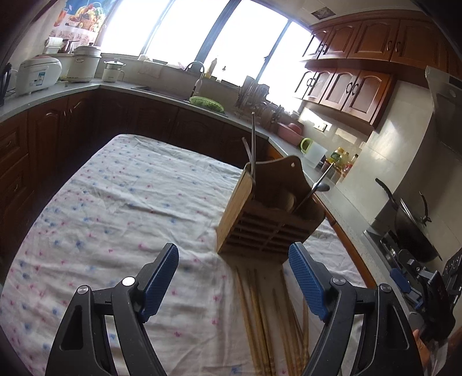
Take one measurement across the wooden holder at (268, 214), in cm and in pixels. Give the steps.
True size: about 18.2 cm
Opposite edges: (260, 258), (290, 155)
Size in pixels = sqrt((290 - 260)^2 + (258 - 155)^2) = 107 px
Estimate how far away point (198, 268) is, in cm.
24.0
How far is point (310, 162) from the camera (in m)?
1.066
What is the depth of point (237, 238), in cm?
26.8
